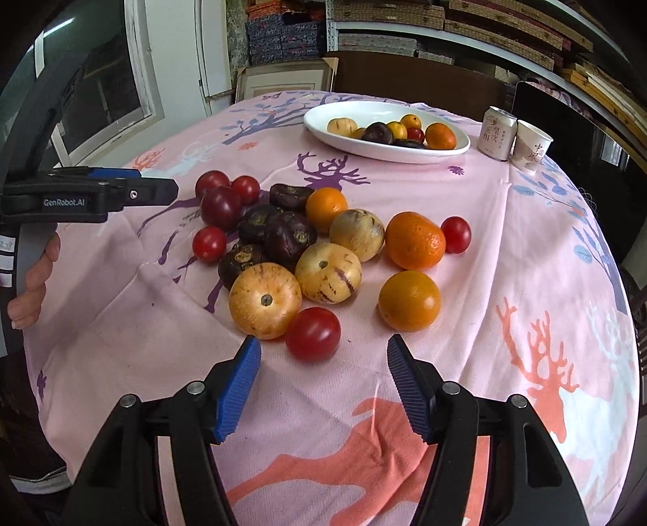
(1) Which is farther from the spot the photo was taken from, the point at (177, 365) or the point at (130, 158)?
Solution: the point at (130, 158)
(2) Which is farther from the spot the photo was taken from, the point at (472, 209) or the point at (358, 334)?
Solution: the point at (472, 209)
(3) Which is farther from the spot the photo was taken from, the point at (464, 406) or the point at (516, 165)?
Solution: the point at (516, 165)
